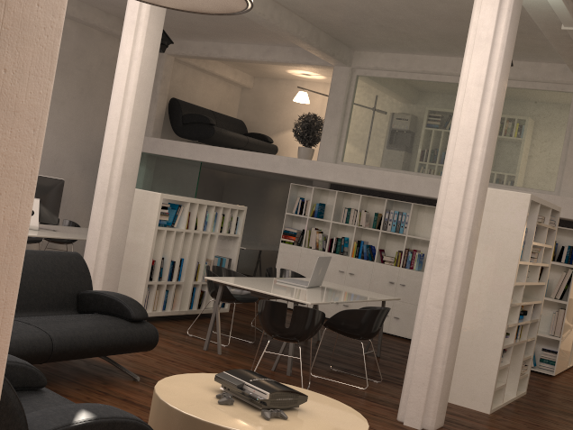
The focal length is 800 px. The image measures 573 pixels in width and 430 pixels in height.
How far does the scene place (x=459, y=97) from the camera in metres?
8.47

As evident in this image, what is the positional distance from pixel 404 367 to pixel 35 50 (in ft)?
31.9

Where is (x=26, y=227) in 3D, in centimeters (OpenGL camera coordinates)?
(-101, -5, -307)

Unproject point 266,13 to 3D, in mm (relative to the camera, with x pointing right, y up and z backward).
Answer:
(-335, 3299, -13095)

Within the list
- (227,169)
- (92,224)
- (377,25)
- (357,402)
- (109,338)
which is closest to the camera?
(109,338)

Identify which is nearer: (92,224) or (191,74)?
(92,224)

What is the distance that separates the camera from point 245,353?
10661mm

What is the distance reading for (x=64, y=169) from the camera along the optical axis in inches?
658

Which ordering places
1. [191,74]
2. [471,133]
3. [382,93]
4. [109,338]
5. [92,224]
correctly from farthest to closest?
1. [191,74]
2. [382,93]
3. [92,224]
4. [471,133]
5. [109,338]

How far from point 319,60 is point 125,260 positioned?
6.97 metres

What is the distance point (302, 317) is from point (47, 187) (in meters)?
5.89

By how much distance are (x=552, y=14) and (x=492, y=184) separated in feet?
16.3

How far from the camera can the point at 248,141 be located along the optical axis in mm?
19692

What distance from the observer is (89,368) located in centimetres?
834

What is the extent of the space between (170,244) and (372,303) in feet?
15.9

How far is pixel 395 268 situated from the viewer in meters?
14.9

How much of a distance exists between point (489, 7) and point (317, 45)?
670 cm

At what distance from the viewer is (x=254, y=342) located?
11494 millimetres

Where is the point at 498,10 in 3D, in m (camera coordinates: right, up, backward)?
(2.17, 2.10, -8.30)

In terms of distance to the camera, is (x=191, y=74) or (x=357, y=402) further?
(x=191, y=74)

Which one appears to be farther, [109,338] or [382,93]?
[382,93]

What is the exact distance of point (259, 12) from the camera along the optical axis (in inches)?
509

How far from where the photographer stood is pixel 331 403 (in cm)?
637
